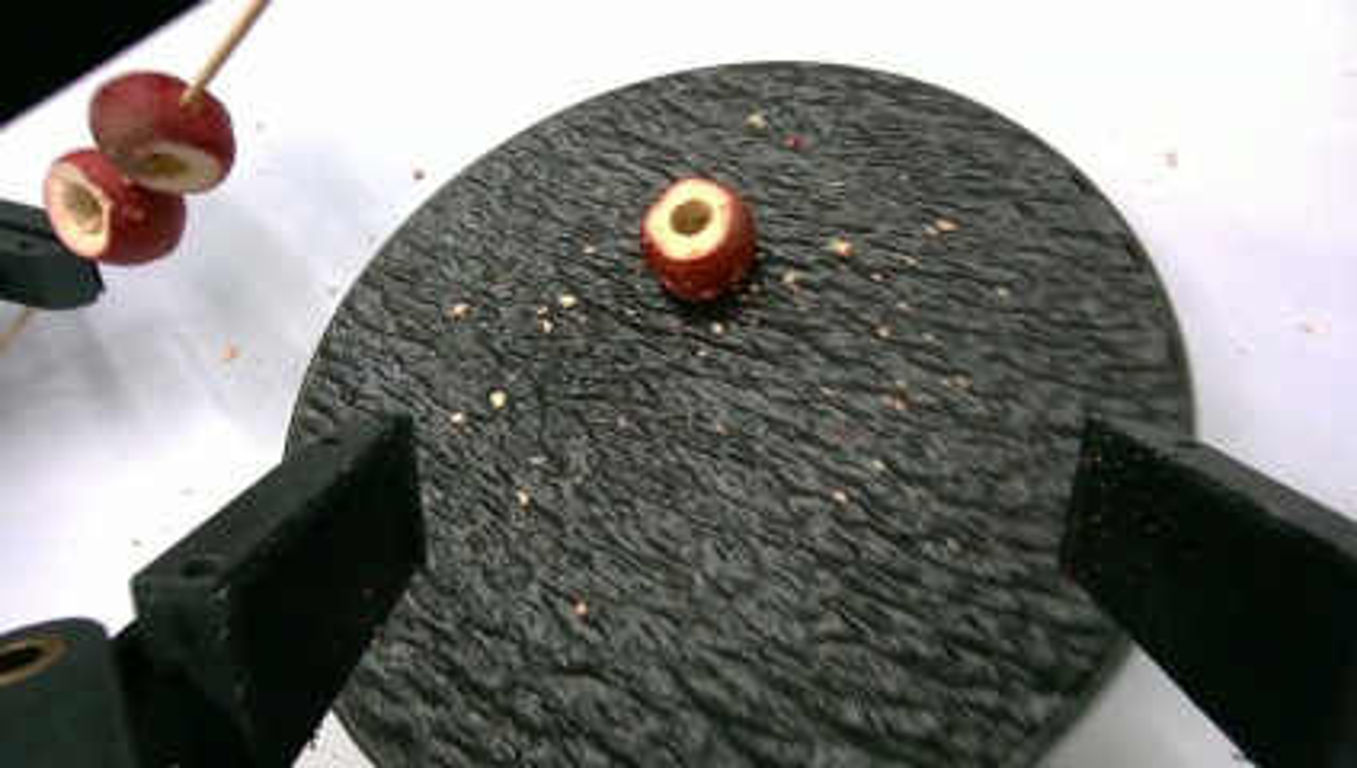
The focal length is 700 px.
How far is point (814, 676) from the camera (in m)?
0.130
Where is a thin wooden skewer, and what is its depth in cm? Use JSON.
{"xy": [222, 52], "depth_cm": 16.6}
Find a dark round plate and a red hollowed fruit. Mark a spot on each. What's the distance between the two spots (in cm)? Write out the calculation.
Dark round plate: at (740, 584), depth ≈ 14.6 cm
Red hollowed fruit: at (699, 244), depth ≈ 17.3 cm
Offset in the image plane ≈ 7.7 cm
Depth offset = 17.3 - 14.6 = 2.7 cm
Straight-line distance = √(offset in the image plane² + depth offset²) = √(7.7² + 2.7²) = 8.2 cm
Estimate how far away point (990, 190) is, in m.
0.172
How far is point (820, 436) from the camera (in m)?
0.160
